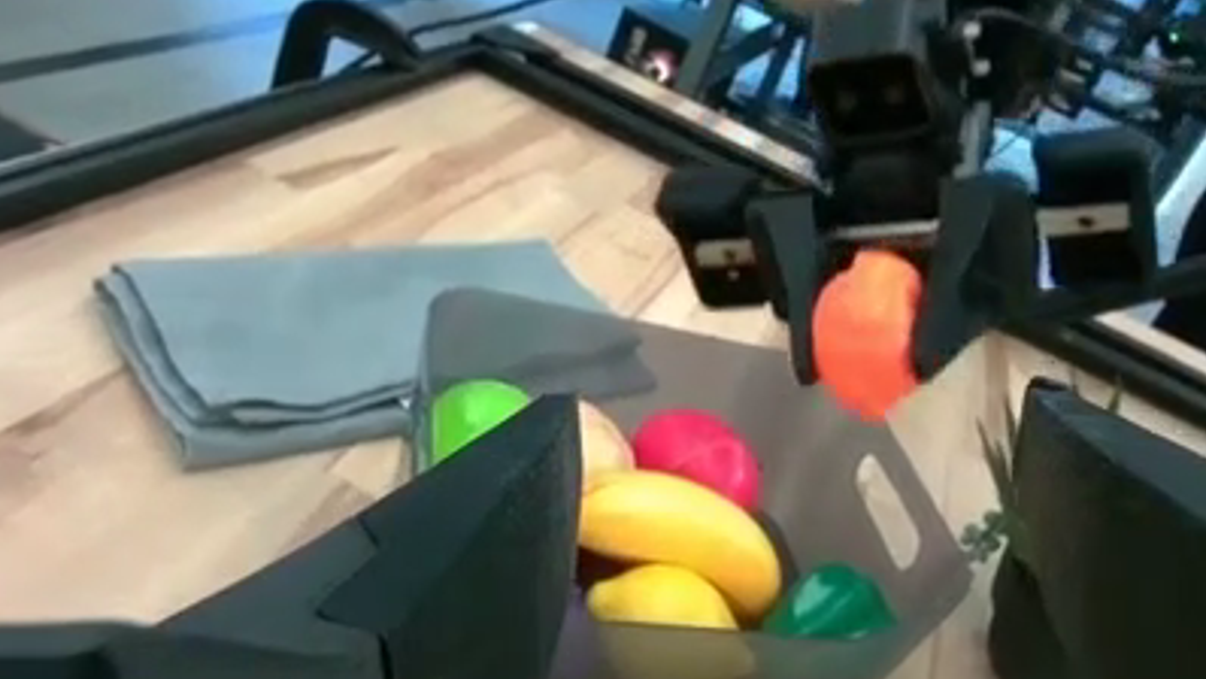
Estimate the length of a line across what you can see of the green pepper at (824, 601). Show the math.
Physical size ~ 3.9 cm
Endpoints: (780, 601), (886, 601)
Size in pixels = 886 - 780 = 106 px
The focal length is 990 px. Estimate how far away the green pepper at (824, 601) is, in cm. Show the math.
Distance from the camera = focal length * physical size / size in pixels = 990 * 3.9 / 106 = 36.4 cm
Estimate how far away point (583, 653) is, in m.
0.306
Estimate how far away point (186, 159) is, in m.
0.527
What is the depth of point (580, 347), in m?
0.410
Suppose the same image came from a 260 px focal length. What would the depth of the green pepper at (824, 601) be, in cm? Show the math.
Distance from the camera = focal length * physical size / size in pixels = 260 * 3.9 / 106 = 9.6 cm
